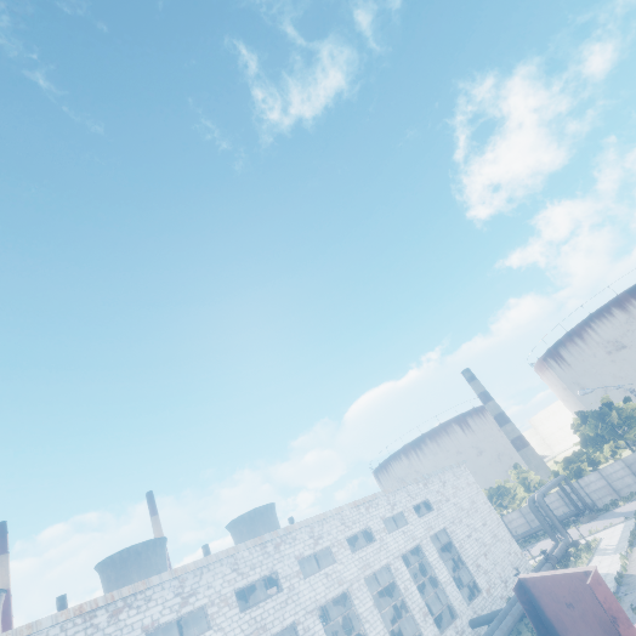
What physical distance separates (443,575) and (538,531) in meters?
28.9

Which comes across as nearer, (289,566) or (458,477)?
(289,566)

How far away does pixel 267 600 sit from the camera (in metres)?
19.6

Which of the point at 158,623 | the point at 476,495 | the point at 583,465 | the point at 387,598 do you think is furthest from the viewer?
the point at 583,465

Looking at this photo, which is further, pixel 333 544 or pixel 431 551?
pixel 431 551

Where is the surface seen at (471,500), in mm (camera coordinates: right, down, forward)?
(15301, 18526, 38325)

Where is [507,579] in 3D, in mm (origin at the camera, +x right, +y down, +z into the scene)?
(16583, 23116, 33282)

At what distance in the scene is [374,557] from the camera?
25842 mm

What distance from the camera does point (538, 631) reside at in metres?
9.72

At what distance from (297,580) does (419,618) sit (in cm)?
974

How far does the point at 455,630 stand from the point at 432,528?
7.02m

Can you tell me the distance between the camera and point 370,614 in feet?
74.4

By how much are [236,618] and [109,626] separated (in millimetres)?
5781

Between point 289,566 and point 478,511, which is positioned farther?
point 478,511

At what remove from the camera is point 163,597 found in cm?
1684

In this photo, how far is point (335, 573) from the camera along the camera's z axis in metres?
23.2

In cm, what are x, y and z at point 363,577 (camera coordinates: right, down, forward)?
(289, 1678, 2421)

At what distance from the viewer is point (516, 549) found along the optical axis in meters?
37.4

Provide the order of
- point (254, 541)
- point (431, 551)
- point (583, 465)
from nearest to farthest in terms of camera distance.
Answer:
point (254, 541), point (431, 551), point (583, 465)

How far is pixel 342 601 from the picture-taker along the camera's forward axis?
39.6m

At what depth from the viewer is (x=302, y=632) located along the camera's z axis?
64.1 ft

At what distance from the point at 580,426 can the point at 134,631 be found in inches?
2409

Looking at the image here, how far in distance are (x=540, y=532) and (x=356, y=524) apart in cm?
3949
